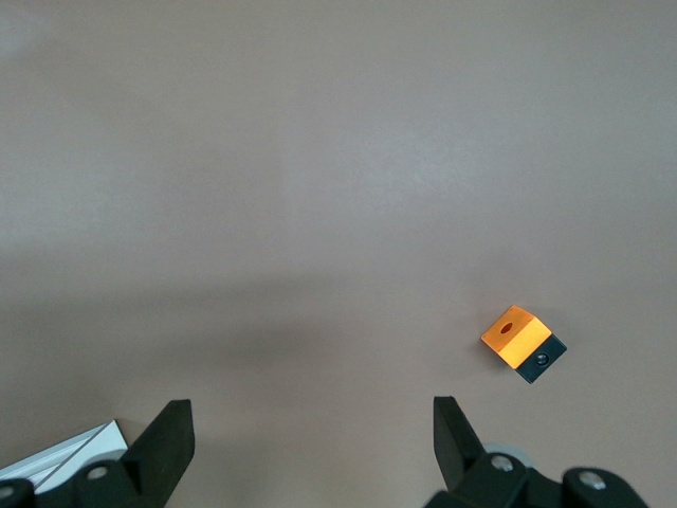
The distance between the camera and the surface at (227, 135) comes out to 592 millimetres.
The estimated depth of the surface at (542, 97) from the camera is 579 millimetres.
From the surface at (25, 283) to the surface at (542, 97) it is 816 millimetres.
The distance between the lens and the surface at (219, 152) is 595 millimetres.
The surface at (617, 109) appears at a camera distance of 579 millimetres.
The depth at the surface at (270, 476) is 652 millimetres.
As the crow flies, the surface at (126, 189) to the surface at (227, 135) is 173 millimetres.
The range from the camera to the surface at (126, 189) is 604 millimetres.
